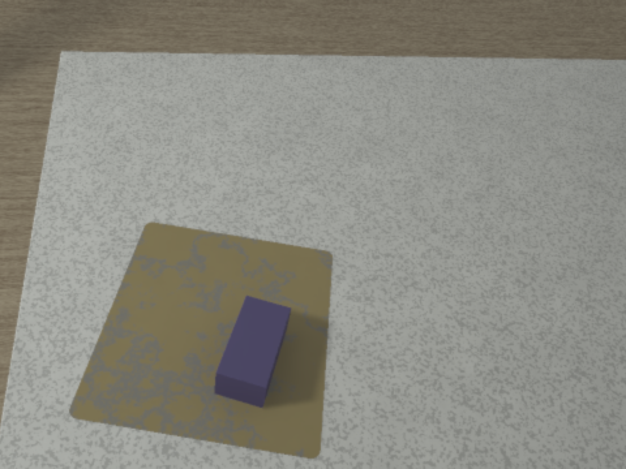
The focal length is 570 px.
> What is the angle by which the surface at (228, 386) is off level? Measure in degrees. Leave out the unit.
90
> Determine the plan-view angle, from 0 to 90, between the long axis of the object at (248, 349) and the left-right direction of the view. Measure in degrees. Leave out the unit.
78
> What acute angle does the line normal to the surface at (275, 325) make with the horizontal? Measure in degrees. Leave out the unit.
90
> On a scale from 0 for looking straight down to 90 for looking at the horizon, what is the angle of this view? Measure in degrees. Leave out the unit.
46
